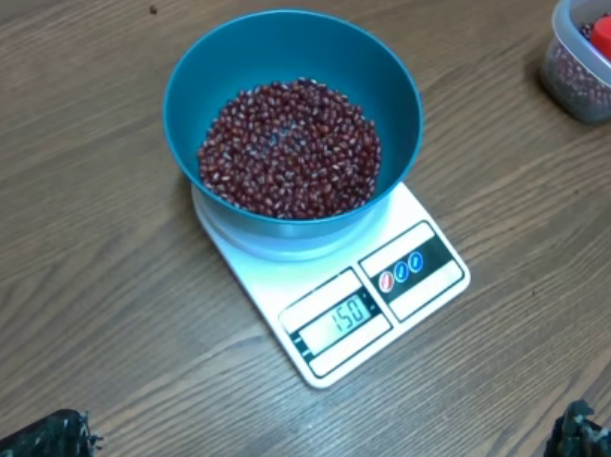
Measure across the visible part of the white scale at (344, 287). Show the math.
Real size ~ 15.0 cm
Edges: (250, 295), (407, 189)
Size in pixels = sqrt((407 - 250)**2 + (295 - 189)**2) = 189 px
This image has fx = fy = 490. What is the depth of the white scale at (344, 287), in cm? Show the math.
Distance = focal length * real size / size in pixels = 490 * 15.0 / 189 = 38.9 cm
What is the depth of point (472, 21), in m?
0.497
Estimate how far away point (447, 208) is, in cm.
41.3
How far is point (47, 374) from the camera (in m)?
0.334
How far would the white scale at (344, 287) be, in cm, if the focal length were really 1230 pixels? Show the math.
Distance = focal length * real size / size in pixels = 1230 * 15.0 / 189 = 97.6 cm
